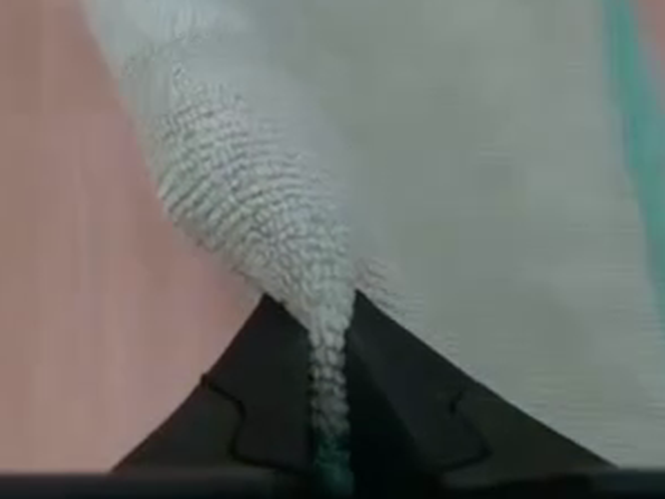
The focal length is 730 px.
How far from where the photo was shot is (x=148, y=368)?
0.190 meters

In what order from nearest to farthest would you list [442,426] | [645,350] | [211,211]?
1. [442,426]
2. [211,211]
3. [645,350]

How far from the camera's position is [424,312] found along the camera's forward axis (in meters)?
0.187

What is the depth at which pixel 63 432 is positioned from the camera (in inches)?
7.23

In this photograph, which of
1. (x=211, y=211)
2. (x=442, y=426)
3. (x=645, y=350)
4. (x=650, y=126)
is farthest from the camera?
(x=650, y=126)

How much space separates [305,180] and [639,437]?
0.376 ft

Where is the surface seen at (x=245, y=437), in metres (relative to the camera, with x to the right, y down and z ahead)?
(-0.008, 0.016, 0.064)

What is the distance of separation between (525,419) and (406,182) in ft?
0.439

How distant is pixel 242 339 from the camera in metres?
0.088

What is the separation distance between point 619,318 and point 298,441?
5.70 inches

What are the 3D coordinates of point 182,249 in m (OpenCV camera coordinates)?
(-0.043, 0.000, 0.201)

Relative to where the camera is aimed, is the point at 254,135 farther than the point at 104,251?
No

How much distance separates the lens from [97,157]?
0.211 m

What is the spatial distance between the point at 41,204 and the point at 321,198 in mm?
127

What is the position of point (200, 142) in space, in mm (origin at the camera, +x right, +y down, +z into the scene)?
(-22, -17, 115)

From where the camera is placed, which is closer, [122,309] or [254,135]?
[254,135]

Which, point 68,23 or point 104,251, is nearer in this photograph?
point 104,251

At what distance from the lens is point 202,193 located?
0.113 m

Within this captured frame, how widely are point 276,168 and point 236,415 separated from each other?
0.170ft

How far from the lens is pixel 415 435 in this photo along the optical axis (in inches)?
2.62

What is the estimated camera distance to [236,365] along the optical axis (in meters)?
0.079

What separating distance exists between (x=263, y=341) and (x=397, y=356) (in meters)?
0.016

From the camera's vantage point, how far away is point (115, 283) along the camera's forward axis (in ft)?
0.649
